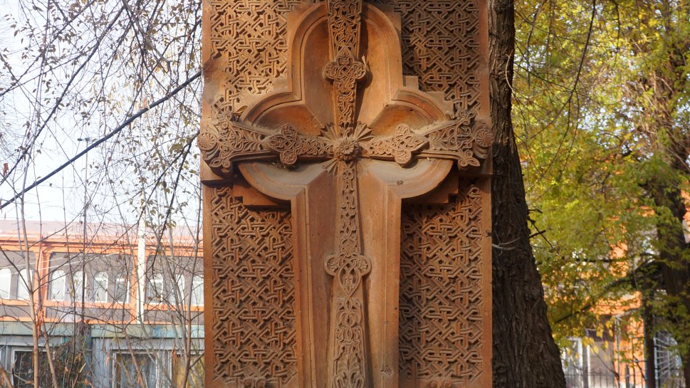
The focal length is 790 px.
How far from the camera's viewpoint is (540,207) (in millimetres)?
10541

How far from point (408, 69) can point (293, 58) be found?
1.76 ft

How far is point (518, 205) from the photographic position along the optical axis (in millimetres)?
5177

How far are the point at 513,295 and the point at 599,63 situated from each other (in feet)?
19.2

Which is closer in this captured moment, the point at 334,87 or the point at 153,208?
the point at 334,87

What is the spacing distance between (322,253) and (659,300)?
852 centimetres

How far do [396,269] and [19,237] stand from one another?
12.4ft

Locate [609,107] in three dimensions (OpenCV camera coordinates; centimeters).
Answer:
(331, -109, 984)

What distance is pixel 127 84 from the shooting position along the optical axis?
5965mm

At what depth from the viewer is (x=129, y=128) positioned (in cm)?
632

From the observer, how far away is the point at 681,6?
851 cm

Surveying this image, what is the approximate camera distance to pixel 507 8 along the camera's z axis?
5241mm

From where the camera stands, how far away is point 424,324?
11.2 ft

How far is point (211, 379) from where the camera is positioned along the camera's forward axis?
332 centimetres

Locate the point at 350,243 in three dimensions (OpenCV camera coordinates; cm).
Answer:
(2, 21, 340)

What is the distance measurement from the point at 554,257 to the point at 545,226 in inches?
20.4

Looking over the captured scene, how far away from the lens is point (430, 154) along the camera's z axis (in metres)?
3.44

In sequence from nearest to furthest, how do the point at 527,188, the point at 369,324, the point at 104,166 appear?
the point at 369,324 → the point at 104,166 → the point at 527,188

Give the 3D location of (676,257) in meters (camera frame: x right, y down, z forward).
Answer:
(4.54, 0.87, 10.74)

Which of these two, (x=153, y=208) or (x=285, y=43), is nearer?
(x=285, y=43)

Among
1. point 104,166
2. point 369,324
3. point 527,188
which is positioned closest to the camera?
point 369,324

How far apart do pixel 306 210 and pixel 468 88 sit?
945 millimetres

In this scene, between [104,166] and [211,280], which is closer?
[211,280]
